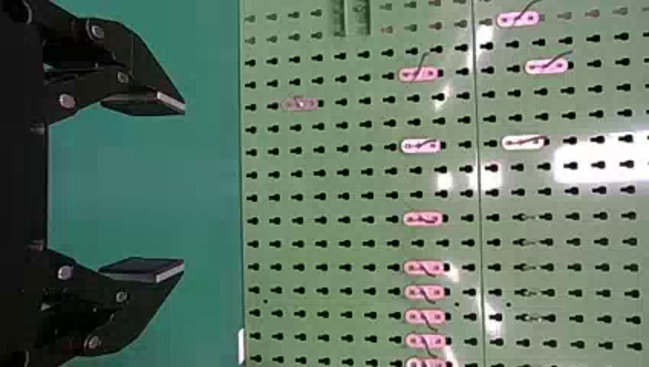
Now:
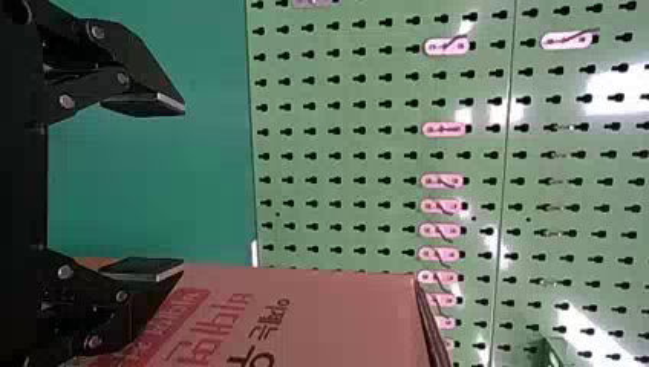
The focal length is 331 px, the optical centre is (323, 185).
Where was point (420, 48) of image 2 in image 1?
[397, 146]
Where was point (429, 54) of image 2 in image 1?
[405, 152]
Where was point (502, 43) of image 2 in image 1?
[469, 143]
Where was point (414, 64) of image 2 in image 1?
[392, 160]
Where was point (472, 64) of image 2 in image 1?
[444, 161]
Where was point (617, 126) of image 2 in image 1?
[577, 215]
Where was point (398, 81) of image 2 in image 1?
[379, 175]
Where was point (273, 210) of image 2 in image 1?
[261, 297]
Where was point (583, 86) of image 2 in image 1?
[543, 181]
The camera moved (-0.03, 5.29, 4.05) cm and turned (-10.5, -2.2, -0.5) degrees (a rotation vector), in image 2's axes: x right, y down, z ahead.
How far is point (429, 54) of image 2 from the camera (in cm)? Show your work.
Same point in image 1: (405, 152)
Lens distortion: small
With the camera's turn undone = (405, 152) rotated by (10.5, 2.2, 0.5) degrees = (422, 89)
Parallax in y = 89 − 54 = 35 px
Pixels from centre = 89 − 185 = -96 px
Depth = (focal length × move down − pixels from centre × move ahead) ÷ parallax = (331 × 5.29 − (-96) × 4.05) ÷ 35 = (1750.99 − (-388.8)) ÷ 35 = 2139.79 ÷ 35 = 61.1 cm
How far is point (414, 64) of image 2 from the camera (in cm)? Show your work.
Same point in image 1: (392, 160)
Lens distortion: small
With the camera's turn undone = (392, 160) rotated by (10.5, 2.2, 0.5) degrees = (408, 98)
Parallax in y = 98 − 64 = 34 px
Pixels from centre = 98 − 185 = -87 px
Depth = (focal length × move down − pixels from centre × move ahead) ÷ parallax = (331 × 5.29 − (-87) × 4.05) ÷ 34 = (1750.99 − (-352.35)) ÷ 34 = 2103.34 ÷ 34 = 61.9 cm
